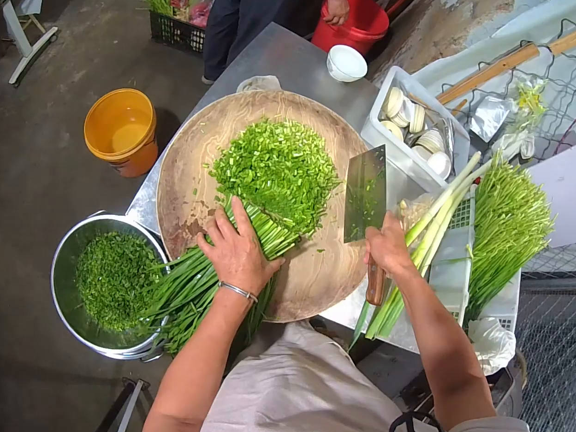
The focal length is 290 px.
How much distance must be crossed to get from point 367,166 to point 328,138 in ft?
0.34

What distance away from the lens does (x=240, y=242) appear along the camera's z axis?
0.43 m

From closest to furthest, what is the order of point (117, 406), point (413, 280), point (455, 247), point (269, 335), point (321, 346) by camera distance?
point (413, 280), point (321, 346), point (269, 335), point (455, 247), point (117, 406)

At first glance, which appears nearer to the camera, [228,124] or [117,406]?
[228,124]

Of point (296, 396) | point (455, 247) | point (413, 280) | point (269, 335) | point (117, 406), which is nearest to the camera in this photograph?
point (296, 396)

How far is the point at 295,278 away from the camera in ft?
1.75

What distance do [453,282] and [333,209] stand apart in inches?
15.22

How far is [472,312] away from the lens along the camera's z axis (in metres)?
0.77

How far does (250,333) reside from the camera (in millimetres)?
466

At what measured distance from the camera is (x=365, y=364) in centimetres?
123.6

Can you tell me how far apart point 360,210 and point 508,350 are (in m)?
0.66

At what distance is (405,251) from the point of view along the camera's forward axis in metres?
0.43

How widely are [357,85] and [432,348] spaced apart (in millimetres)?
739

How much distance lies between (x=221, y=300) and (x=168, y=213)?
0.19m

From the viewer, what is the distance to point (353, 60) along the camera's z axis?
2.320 feet

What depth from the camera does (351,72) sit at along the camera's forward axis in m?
0.71

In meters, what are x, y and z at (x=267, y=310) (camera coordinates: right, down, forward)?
(-0.039, 0.175, 0.511)

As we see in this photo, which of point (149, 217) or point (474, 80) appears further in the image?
point (474, 80)

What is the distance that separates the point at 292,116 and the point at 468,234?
1.705 ft

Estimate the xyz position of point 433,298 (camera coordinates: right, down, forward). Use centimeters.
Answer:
(21.5, 12.0, 36.8)

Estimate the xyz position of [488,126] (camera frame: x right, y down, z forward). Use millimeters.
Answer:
(653, -307, 737)

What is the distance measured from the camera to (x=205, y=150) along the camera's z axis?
0.51 m

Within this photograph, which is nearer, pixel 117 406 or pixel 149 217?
pixel 149 217
